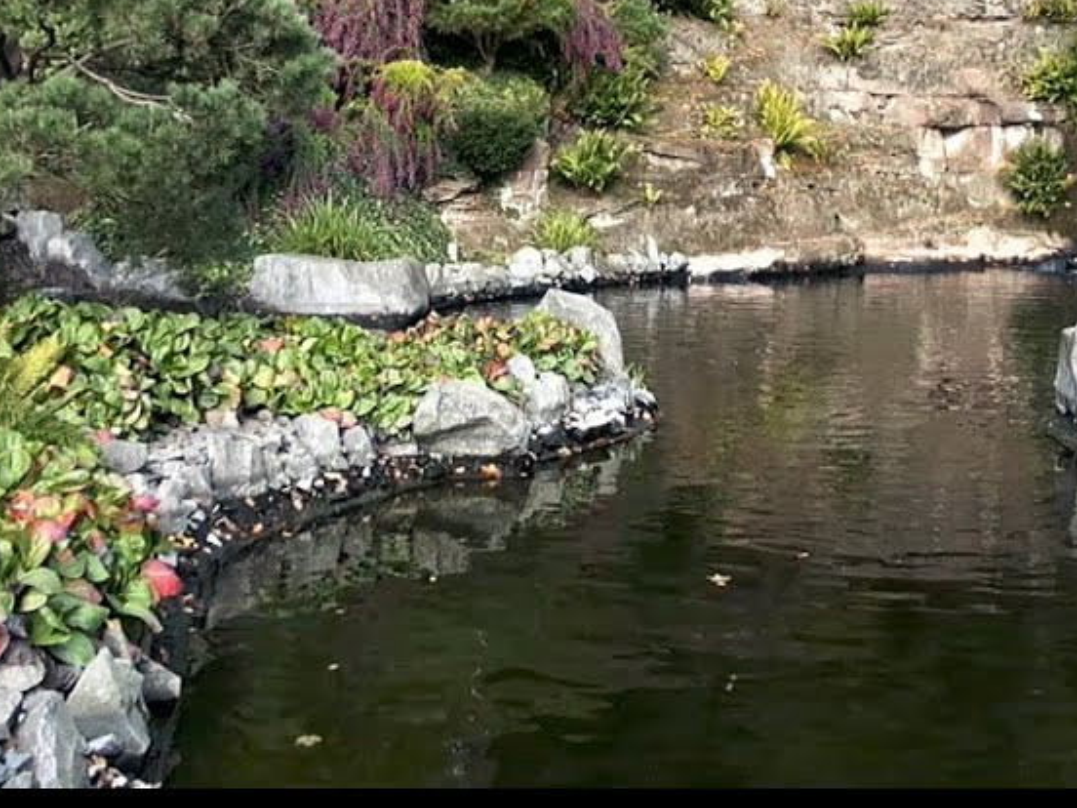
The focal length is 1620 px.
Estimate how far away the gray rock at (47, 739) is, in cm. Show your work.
Endpoints: (33, 693), (64, 788)
Physical span ≈ 27.8 cm
Apparent span = √((64 − 33)² + (788 − 693)²) = 100 px
Depth = focal length × physical span ÷ apparent span = 1620 × 27.8 ÷ 100 = 450.4 cm
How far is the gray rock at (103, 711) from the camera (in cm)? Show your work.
Endpoints: (108, 647), (108, 758)
Physical span ≈ 33.1 cm
Apparent span = 758 − 647 = 111 px
Depth = focal length × physical span ÷ apparent span = 1620 × 33.1 ÷ 111 = 483.1 cm
